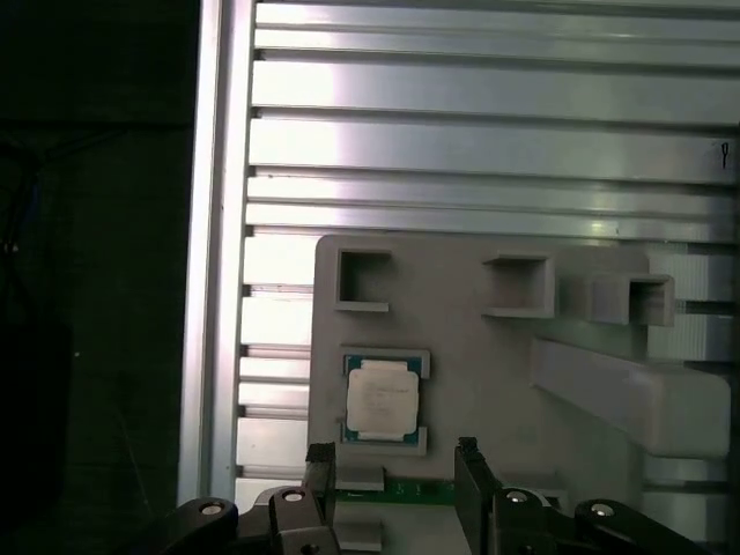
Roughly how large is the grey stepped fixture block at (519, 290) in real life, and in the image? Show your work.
Actual span: about 3.7 cm
Endpoints: (519, 251), (519, 317)
Span in pixels = 317 - 251 = 66 px
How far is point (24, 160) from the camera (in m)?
1.050
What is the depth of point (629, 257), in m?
0.299
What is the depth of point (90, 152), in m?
1.162
